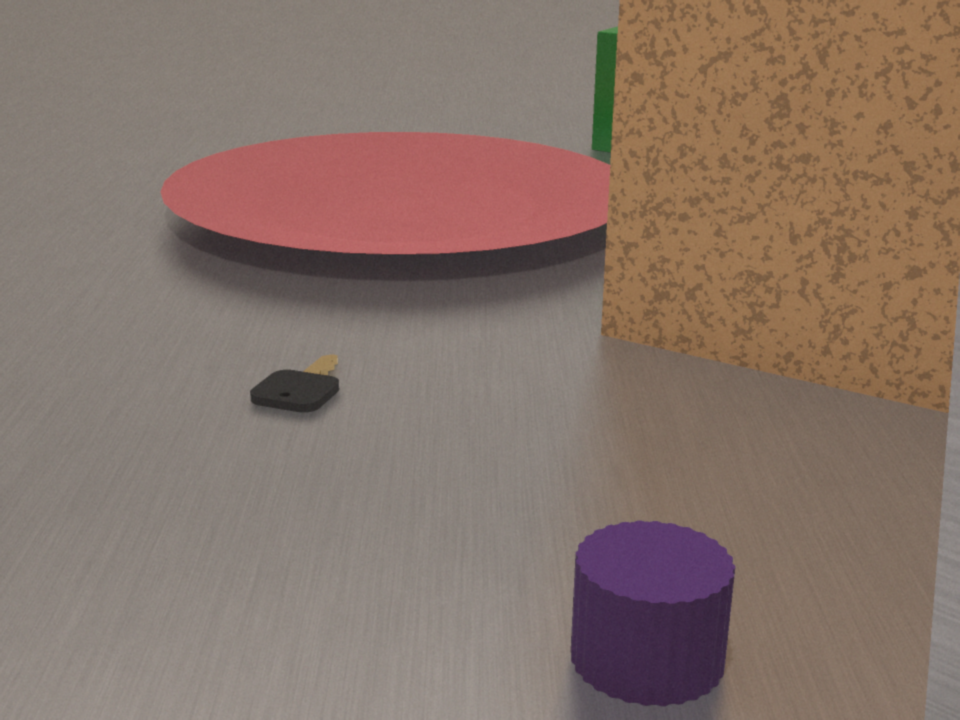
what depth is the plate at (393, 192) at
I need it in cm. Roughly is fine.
75 cm
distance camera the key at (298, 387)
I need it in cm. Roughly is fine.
49 cm
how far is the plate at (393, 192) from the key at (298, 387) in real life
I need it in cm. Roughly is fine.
28 cm
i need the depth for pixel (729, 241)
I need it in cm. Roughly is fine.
51 cm
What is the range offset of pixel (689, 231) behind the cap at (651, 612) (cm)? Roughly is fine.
21 cm
